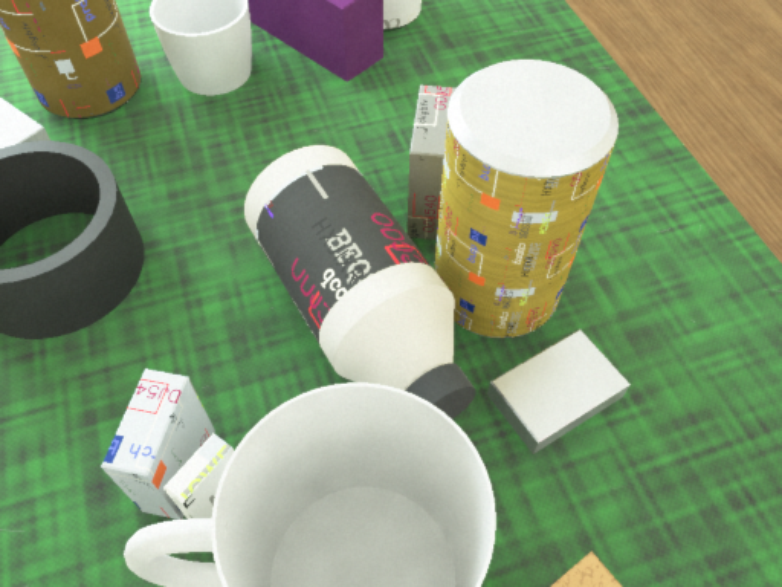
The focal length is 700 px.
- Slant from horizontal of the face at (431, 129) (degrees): 0
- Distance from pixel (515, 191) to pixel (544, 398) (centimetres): 10.5
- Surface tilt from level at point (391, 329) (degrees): 38
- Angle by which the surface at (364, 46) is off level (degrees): 90
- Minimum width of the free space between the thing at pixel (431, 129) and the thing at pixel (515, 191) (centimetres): 0.9
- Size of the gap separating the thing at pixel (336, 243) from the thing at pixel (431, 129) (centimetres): 1.5
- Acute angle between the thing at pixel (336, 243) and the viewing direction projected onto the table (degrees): 30
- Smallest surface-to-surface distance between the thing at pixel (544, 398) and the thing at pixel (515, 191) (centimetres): 1.5
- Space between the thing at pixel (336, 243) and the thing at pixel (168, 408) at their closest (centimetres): 5.7
